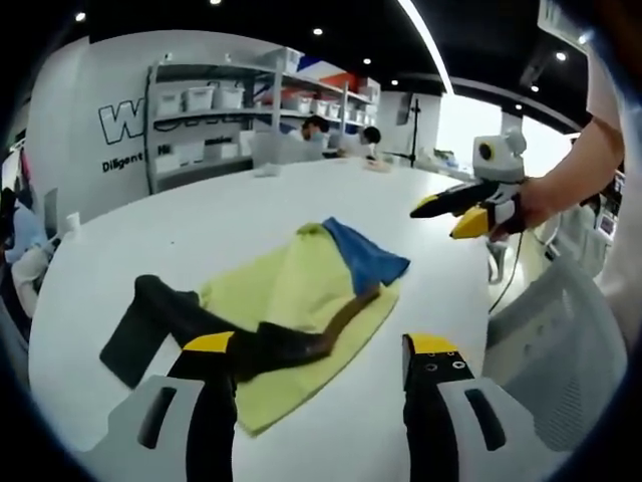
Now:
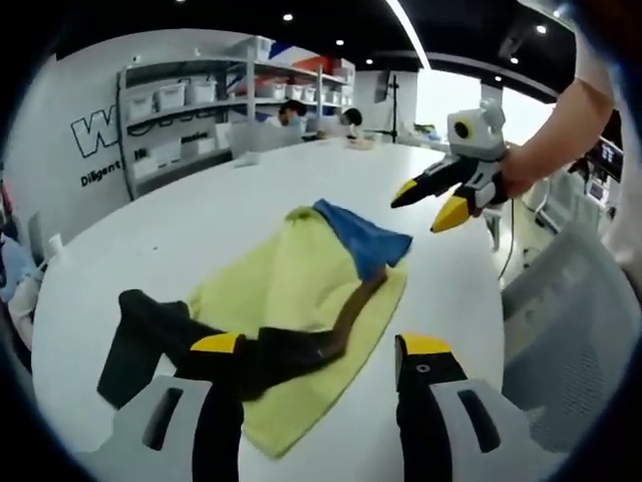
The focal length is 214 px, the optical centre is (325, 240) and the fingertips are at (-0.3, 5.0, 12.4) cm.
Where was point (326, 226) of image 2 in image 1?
[332, 243]
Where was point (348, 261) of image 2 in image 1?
[346, 277]
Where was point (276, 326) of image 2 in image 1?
[275, 323]
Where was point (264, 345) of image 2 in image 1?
[261, 337]
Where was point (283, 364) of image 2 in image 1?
[275, 355]
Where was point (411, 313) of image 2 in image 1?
[396, 328]
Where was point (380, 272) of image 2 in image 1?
[374, 289]
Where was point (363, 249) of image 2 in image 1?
[362, 267]
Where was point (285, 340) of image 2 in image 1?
[280, 336]
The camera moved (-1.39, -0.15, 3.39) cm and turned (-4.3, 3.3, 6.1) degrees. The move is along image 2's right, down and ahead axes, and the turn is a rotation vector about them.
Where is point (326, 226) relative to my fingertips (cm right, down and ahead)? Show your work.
Same point in image 1: (332, 243)
Lens distortion: small
Corrected for the turn = (332, 243) rotated by (4.3, -3.3, -6.1) degrees = (319, 227)
Shift in x = 319 − 326 = -7 px, too small to triangulate
Depth ≈ 37.2 cm
Right of the camera = (x − centre x) × depth ÷ focal length = (326 − 325) × 37.2 ÷ 214 = 0.2 cm
Down from the camera = (y − centre y) × depth ÷ focal length = (226 − 240) × 37.2 ÷ 214 = -2.4 cm
From the fingertips = (right, down, depth) − fingertips = (0.2, -2.4, 37.2) − (-0.3, 5.0, 12.4) = (0.5, -7.4, 24.8) cm
Would the fingertips close on that exact spot? no
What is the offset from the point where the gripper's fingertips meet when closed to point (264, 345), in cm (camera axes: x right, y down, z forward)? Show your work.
Same point in image 1: (261, 337)
Lens distortion: significant, but it mostly cancels in the depth
Corrected for the turn = (261, 337) rotated by (4.3, -3.3, -6.1) degrees = (259, 326)
Shift in y = 326 − 345 = -19 px
Pixels from centre = 326 − 240 = 86 px
Depth = (focal length × move down − pixels from centre × move ahead) ÷ shift = (214 × (-0.15) − 86 × 3.39) ÷ (-19) = (-32.1 − 291.54) ÷ (-19) = -323.64 ÷ (-19) = 17.0 cm
Right of the camera ≈ -5.5 cm
Down from the camera ≈ 9.4 cm
From the fingertips = (right, down, depth) − fingertips = (-5.5, 9.4, 17.0) − (-0.3, 5.0, 12.4) = (-5.2, 4.4, 4.6) cm
Would the fingertips close on that exact spot? no
